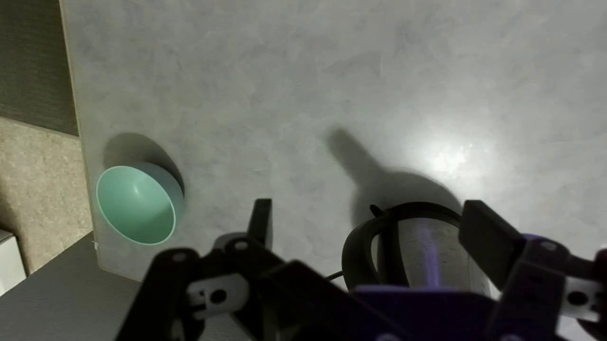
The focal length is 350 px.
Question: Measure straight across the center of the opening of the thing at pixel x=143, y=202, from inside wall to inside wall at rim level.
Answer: About 13 cm.

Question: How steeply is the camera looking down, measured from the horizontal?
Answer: About 62°.

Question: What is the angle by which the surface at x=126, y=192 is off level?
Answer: About 45°.

